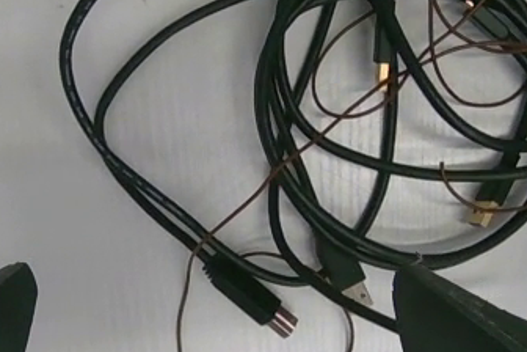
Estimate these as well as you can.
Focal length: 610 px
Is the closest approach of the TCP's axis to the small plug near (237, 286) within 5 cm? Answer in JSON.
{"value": false}
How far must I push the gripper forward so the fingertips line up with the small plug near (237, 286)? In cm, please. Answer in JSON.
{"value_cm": 8}
